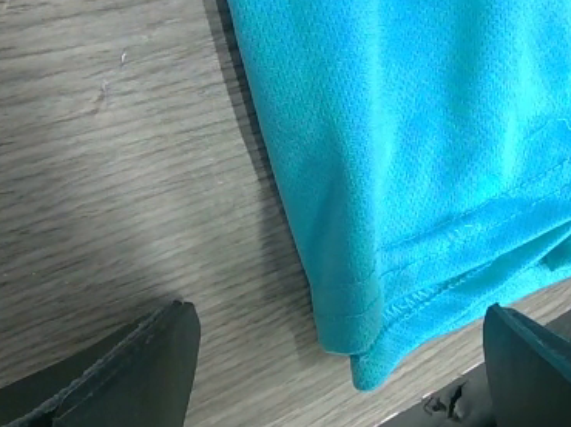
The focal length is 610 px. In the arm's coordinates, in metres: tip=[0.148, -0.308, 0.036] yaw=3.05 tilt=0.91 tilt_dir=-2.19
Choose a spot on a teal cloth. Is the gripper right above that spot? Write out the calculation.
Teal cloth: pixel (479, 53)
Spot straight below the gripper: (307, 310)
Error right in the image ≈ 0.051 m
Error up in the image ≈ 0.071 m
Image right, in the arm's axes = (cos(yaw), sin(yaw)) = (cos(3.05), sin(3.05)) = (-0.996, 0.091)
Image up, in the arm's axes = (-sin(yaw), cos(yaw)) = (-0.091, -0.996)
Move = error right × image right + error up × image up = 0.051 × (-0.996, 0.091) + 0.071 × (-0.091, -0.996) = (-0.057, -0.066) m
Target = tip + move = (0.148, -0.308) + (-0.057, -0.066) = (0.091, -0.374) m
Distance to move = √((-0.057)² + (-0.066)²) = 0.087 m
Lined up (within 0.02 m)? 0.087 ≥ 0.02, so no
